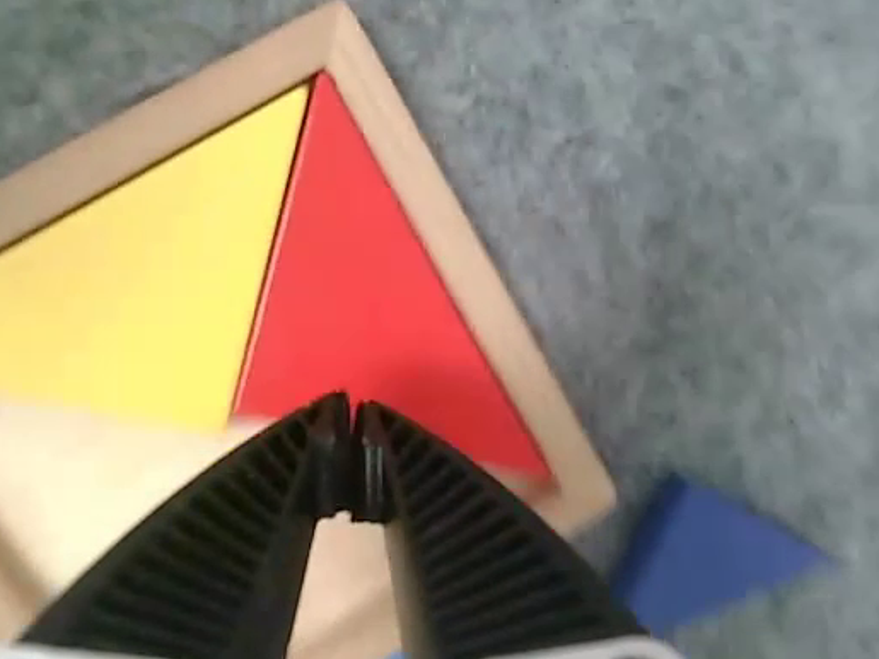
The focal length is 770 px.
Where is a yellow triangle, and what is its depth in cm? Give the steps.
Location: (115, 313)
Endpoints: (68, 216), (185, 426)
Size in the image = √((185 − 68)² + (426 − 216)²) = 240 px
Real size ≈ 4.4 cm
Distance from the camera = focal length × real size ÷ size in the image = 770 × 4.4 ÷ 240 = 14.1 cm
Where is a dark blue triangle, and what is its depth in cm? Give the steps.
Location: (704, 552)
Endpoints: (691, 620), (751, 511)
Size in the image = √((751 − 691)² + (620 − 511)²) = 124 px
Real size ≈ 2.9 cm
Distance from the camera = focal length × real size ÷ size in the image = 770 × 2.9 ÷ 124 = 18.0 cm
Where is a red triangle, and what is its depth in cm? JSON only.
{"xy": [359, 314], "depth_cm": 15.1}
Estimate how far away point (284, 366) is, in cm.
14.8
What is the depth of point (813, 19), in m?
0.17
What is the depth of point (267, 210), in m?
0.14
